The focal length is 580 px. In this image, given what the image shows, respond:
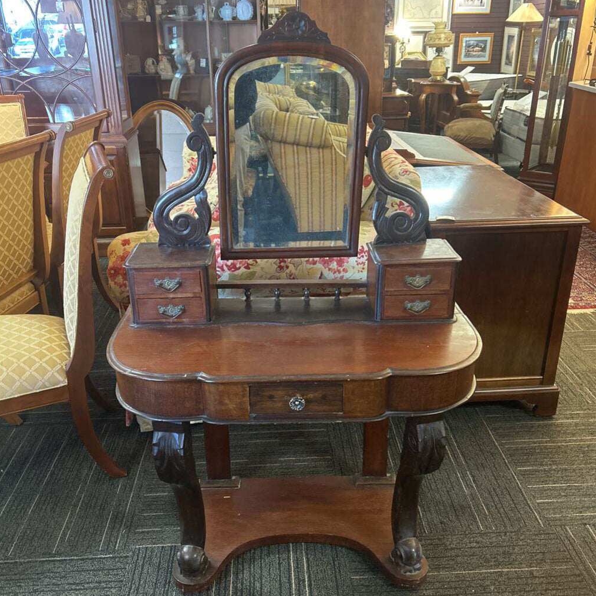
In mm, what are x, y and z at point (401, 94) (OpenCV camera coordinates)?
(994, -1959, 5596)

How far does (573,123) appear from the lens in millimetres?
4344

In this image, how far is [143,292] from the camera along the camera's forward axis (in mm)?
1290

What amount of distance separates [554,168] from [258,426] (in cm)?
374

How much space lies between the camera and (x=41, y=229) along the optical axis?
2.33 metres

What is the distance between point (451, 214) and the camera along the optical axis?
6.33ft

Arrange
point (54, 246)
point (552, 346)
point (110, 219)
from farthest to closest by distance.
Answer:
point (110, 219) → point (54, 246) → point (552, 346)

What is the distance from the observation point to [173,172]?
3.17m

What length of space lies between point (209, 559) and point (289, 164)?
3.37ft

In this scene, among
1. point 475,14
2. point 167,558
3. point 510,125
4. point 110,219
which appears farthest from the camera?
point 475,14

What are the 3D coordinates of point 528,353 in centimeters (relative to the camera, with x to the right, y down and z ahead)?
(83, 20, 210)

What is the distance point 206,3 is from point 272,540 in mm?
3913

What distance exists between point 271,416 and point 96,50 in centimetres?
324

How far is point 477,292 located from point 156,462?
4.01 feet

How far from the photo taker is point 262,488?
5.64 feet

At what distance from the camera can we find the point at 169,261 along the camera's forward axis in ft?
4.22

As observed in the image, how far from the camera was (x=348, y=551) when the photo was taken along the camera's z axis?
63.7 inches

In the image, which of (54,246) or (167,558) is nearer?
(167,558)

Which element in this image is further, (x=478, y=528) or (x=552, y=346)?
(x=552, y=346)

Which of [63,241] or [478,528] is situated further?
[63,241]

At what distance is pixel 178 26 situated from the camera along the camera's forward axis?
4.36 metres

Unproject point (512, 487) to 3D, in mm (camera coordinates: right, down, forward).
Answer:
(676, 595, 1831)

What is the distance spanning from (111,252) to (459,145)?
6.76 feet
